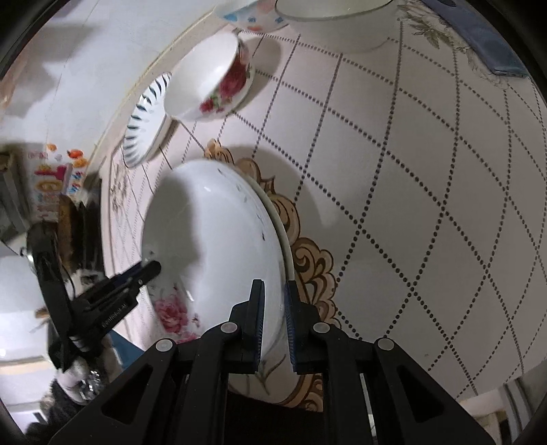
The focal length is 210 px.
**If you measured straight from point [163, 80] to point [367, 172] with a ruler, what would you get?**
362 millimetres

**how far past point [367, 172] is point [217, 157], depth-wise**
74 millimetres

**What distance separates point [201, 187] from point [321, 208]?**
104 millimetres

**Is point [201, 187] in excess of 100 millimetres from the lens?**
yep

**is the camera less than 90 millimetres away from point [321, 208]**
nope

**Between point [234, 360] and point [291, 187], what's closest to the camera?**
point [234, 360]

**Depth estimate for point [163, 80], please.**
262 millimetres

